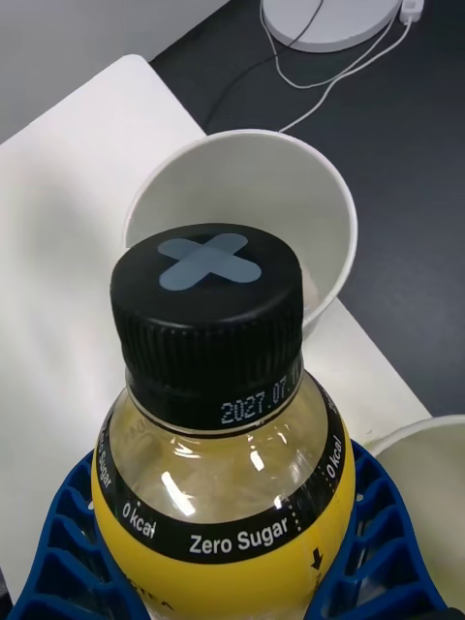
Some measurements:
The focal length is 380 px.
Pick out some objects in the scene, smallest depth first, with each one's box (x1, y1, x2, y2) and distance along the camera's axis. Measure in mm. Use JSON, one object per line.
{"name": "white cup", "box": [124, 130, 357, 335], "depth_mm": 407}
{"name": "white round base", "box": [264, 0, 400, 52], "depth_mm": 1502}

